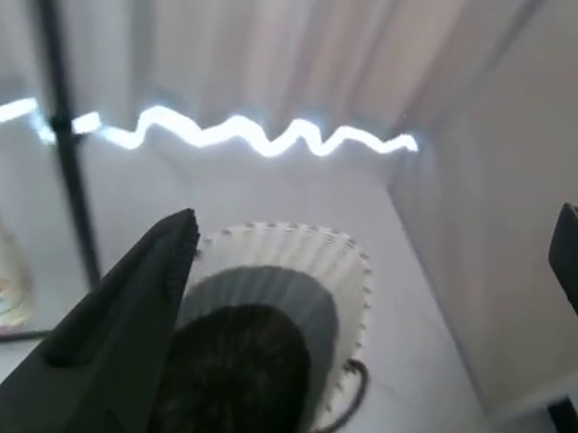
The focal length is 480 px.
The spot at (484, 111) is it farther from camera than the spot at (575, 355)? Yep.
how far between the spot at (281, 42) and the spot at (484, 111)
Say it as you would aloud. Five hundred sixty-one millimetres.
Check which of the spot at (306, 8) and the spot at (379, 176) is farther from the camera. The spot at (379, 176).
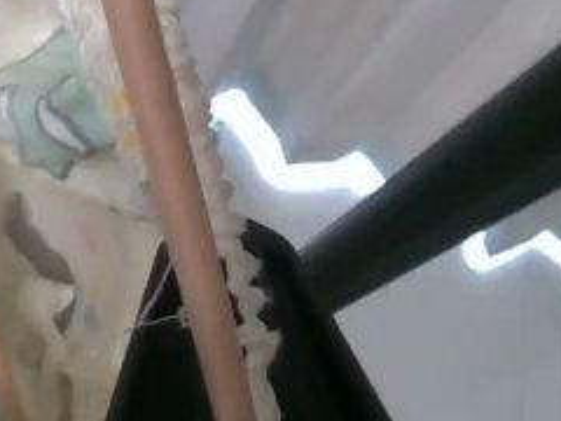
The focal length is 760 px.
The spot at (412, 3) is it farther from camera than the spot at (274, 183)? Nope.
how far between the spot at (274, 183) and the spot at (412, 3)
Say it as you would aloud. Four hundred ten millimetres.
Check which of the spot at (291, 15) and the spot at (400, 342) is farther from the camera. The spot at (400, 342).
